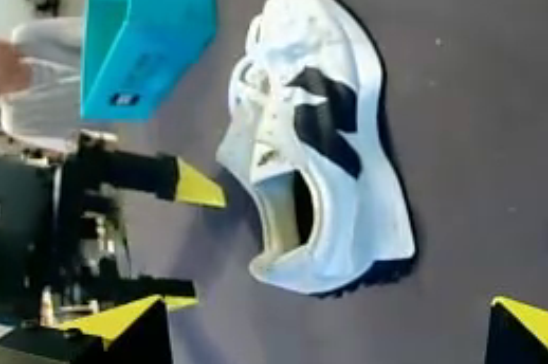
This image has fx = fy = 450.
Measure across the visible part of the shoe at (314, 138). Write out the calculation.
Actual size ≈ 13.8 cm
Endpoints: (218, 157), (380, 126)
Apparent size = √((380 - 218)² + (157 - 126)²) = 165 px
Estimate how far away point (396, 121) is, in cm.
36.9
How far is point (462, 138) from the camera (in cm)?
32.0
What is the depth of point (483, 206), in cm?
30.5
